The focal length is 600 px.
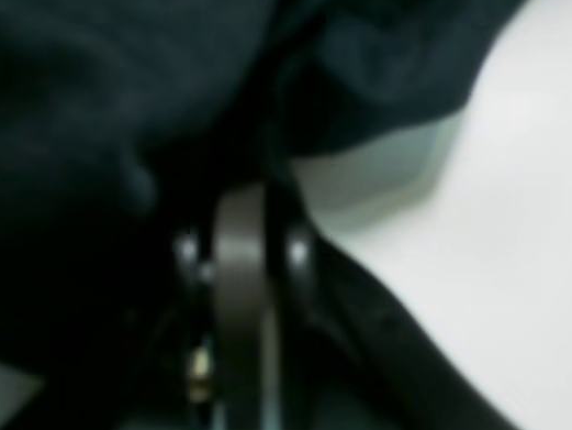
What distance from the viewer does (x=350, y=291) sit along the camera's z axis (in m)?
0.088

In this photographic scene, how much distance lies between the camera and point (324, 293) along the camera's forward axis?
0.089 m

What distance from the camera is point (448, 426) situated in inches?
2.46

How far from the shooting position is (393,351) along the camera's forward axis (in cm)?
7.5

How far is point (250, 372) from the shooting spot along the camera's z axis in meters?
0.094

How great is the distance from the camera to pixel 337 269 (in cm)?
9.2

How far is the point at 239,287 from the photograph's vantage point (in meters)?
0.093
